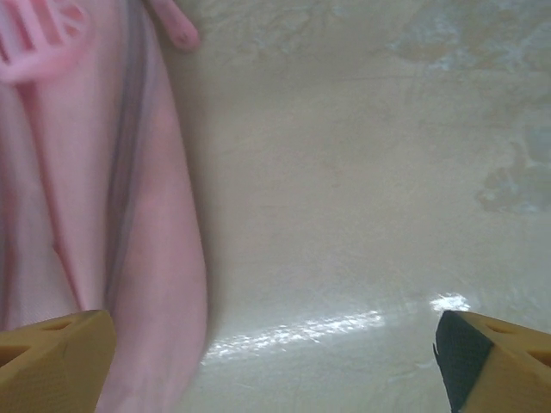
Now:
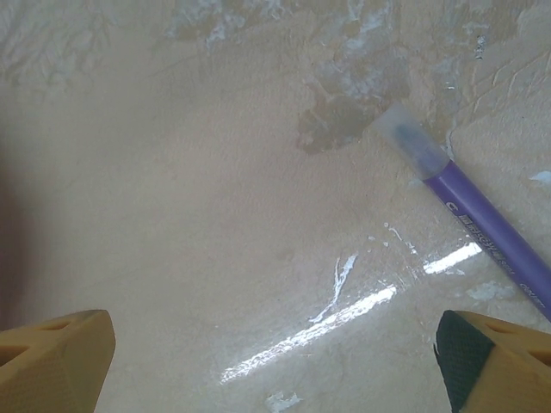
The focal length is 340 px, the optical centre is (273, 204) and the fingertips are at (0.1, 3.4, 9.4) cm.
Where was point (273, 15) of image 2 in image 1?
[507, 66]
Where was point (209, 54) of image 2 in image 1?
[425, 80]
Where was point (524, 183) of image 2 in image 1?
out of view
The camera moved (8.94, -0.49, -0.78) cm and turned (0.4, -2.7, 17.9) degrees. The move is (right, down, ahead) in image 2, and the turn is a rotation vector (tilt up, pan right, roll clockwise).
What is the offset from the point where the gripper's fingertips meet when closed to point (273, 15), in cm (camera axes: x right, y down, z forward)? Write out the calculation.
In image 1: (507, 66)
Lens distortion: small
Without the rotation = (507, 66) rotated by (-0.4, 2.7, -17.9) degrees = (475, -5)
Disparity in x = 475 − 273 = 202 px
Pixels from centre = 475 − 273 = 202 px
Depth = (focal length × move right − pixels from centre × move ahead) / disparity = (340 × 8.94 − 202 × (-0.78)) / 202 = (3039.6 − (-157.56)) / 202 = 3197.16 / 202 = 15.8 cm
Right of the camera = (x − centre x) × depth / focal length = (273 − 273) × 15.8 / 340 = 0.0 cm
Down from the camera = (y − centre y) × depth / focal length = (15 − 204) × 15.8 / 340 = -8.8 cm
Offset = (right, down, depth) − fingertips = (0.0, -8.8, 15.8) − (0.1, 3.4, 9.4) = (-0.1, -12.2, 6.4) cm
Would closing now pinch that exact spot? no
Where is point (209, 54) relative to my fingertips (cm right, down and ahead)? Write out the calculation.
In image 1: (425, 80)
Lens distortion: small
Without the rotation = (425, 80) rotated by (-0.4, 2.7, -17.9) degrees = (398, 36)
Disparity in x = 398 − 209 = 189 px
Pixels from centre = 398 − 273 = 125 px
Depth = (focal length × move right − pixels from centre × move ahead) / disparity = (340 × 8.94 − 125 × (-0.78)) / 189 = (3039.6 − (-97.5)) / 189 = 3137.1 / 189 = 16.6 cm
Right of the camera = (x − centre x) × depth / focal length = (209 − 273) × 16.6 / 340 = -3.1 cm
Down from the camera = (y − centre y) × depth / focal length = (54 − 204) × 16.6 / 340 = -7.3 cm
Offset = (right, down, depth) − fingertips = (-3.1, -7.3, 16.6) − (0.1, 3.4, 9.4) = (-3.2, -10.7, 7.2) cm
Would closing now pinch that exact spot? no
